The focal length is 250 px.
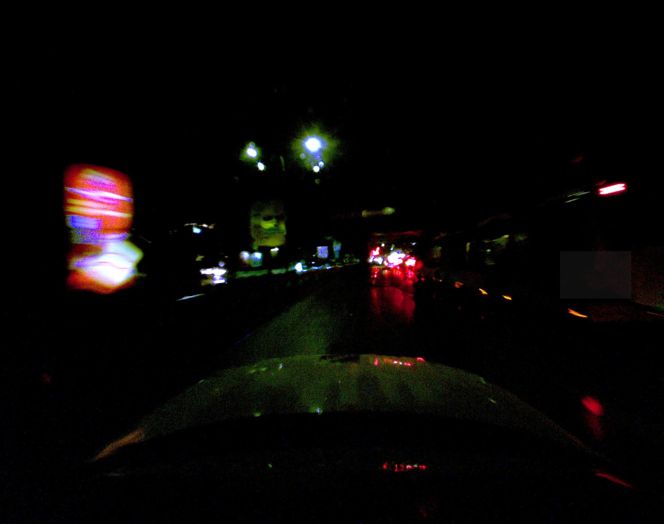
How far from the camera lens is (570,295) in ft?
16.5

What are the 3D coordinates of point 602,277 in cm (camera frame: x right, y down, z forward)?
(479, 30, 448)

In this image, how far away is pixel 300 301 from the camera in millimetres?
9815

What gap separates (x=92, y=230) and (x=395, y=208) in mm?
27273

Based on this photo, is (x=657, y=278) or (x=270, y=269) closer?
(x=657, y=278)

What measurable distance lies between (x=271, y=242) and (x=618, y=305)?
14606mm

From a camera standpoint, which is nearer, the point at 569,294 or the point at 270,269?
the point at 569,294

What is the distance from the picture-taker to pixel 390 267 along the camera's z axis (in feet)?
127

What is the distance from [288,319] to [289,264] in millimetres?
9239

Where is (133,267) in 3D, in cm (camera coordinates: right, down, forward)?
(-602, 20, 737)

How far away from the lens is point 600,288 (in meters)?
4.44

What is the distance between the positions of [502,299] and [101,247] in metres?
11.8

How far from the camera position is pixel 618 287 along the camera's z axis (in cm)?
433

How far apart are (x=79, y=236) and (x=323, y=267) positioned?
23613mm

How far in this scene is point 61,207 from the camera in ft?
21.3

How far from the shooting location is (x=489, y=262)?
28.0ft

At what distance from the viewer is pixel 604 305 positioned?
441cm

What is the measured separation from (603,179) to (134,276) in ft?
37.5

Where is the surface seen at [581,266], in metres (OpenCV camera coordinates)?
(4.76, 0.12, 4.83)

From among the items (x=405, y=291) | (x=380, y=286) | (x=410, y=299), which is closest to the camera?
(x=410, y=299)

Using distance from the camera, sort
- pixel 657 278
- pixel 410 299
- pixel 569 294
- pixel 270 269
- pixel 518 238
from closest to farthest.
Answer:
pixel 657 278
pixel 569 294
pixel 518 238
pixel 410 299
pixel 270 269

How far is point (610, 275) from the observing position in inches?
173

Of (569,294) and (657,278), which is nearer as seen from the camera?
(657,278)
